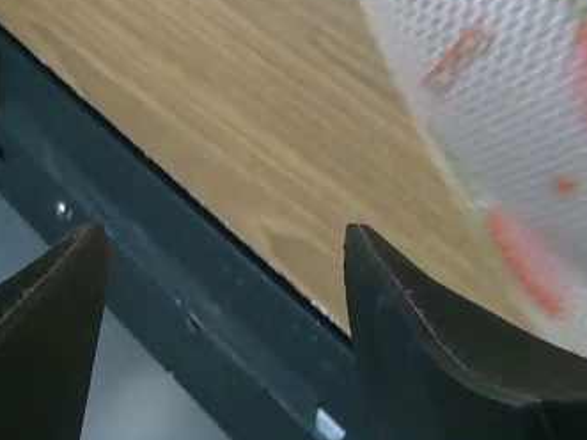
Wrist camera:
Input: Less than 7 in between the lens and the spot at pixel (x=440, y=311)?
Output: yes
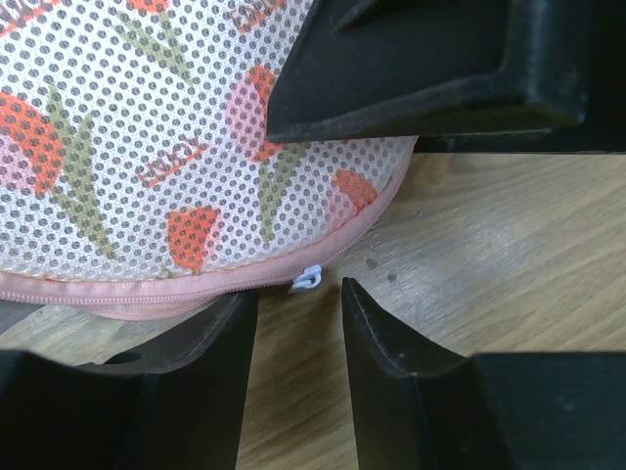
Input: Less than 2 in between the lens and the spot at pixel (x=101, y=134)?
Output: no
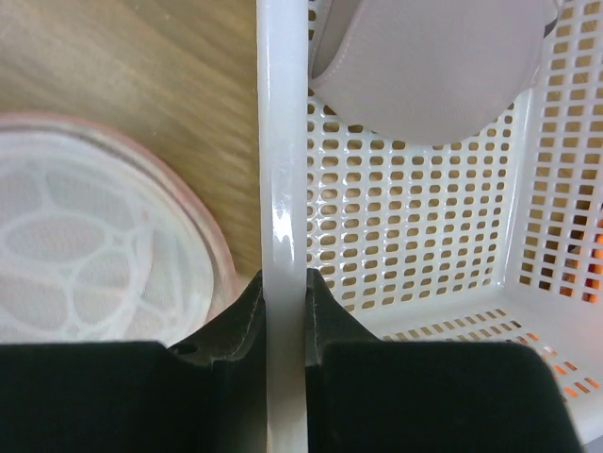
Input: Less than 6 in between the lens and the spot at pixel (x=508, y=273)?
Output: no
